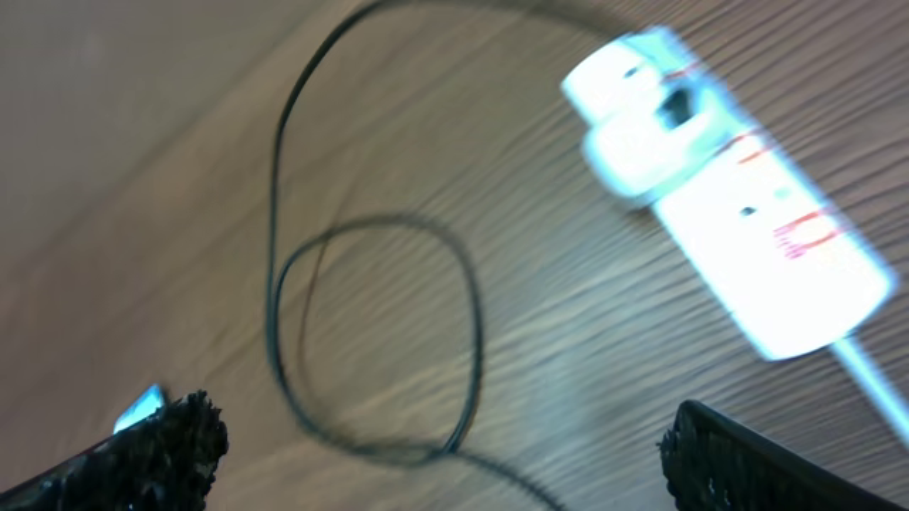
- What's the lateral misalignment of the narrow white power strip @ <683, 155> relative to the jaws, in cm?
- Best guess: 11.7 cm right.
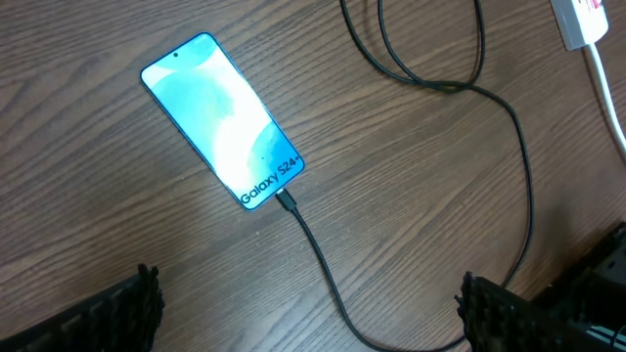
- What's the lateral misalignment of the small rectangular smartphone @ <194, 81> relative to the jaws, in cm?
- Best guess: 10.7 cm left.
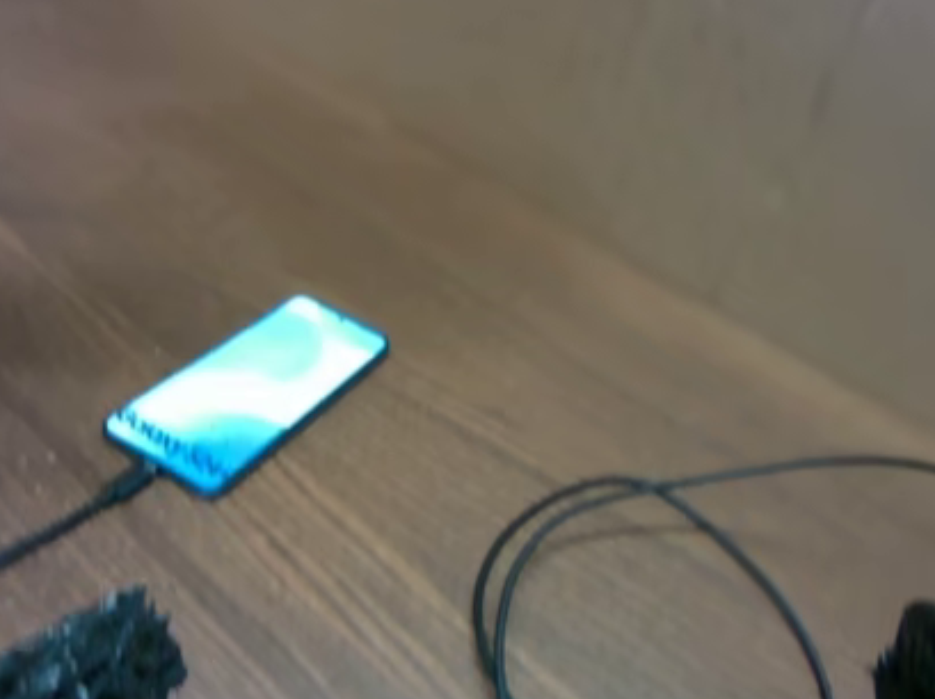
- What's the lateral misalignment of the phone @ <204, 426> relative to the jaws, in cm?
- Best guess: 17.5 cm left.
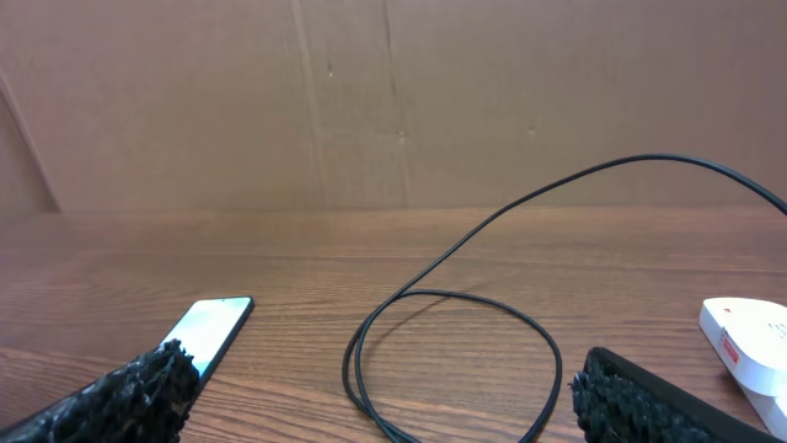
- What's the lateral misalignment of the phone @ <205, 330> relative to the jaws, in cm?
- Best guess: 19.7 cm left.
